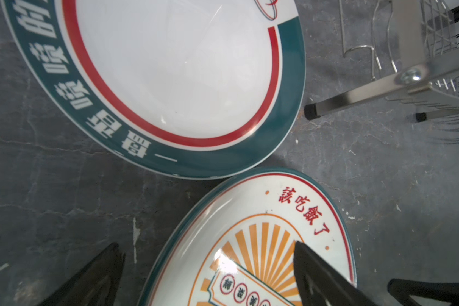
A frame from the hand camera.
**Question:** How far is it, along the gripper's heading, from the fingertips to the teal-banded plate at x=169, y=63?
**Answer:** Roughly 3 in.

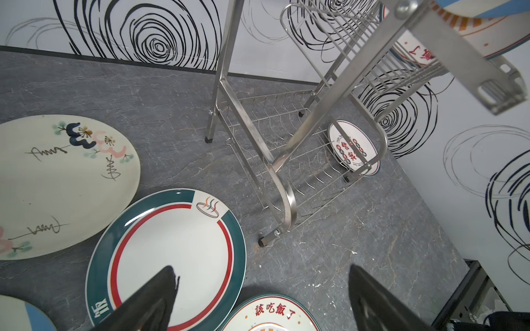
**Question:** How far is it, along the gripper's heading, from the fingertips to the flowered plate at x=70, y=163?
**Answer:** Roughly 8 in.

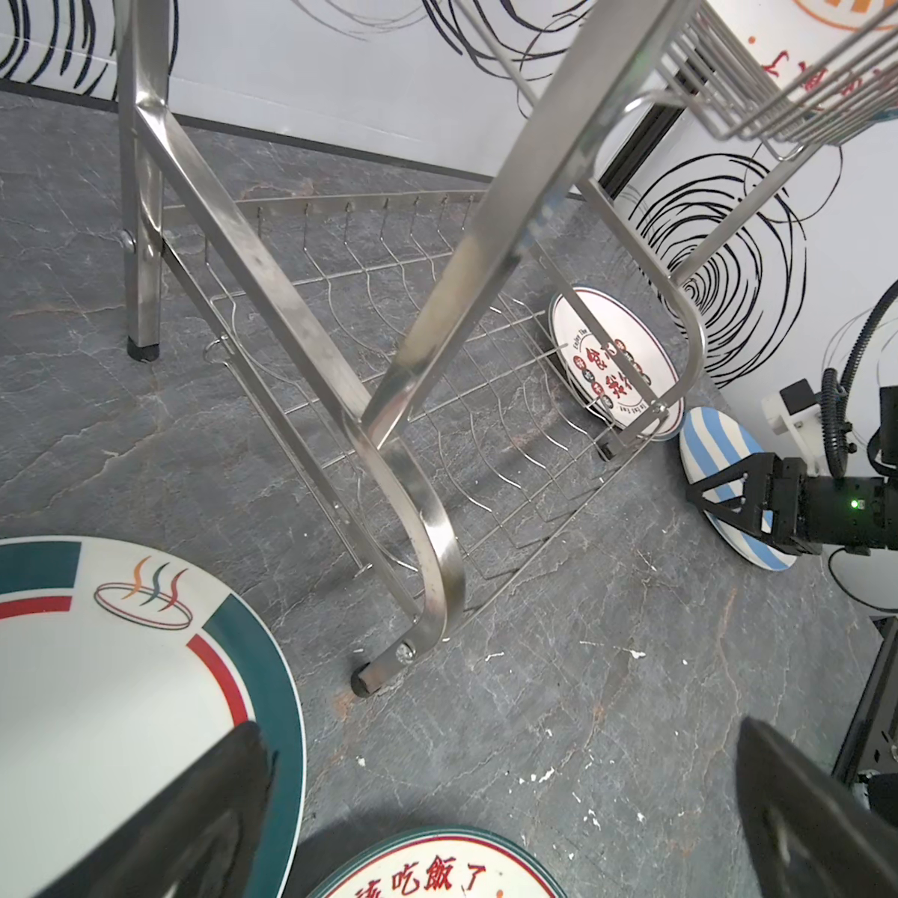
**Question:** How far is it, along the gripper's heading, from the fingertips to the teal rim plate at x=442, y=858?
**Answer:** Roughly 3 in.

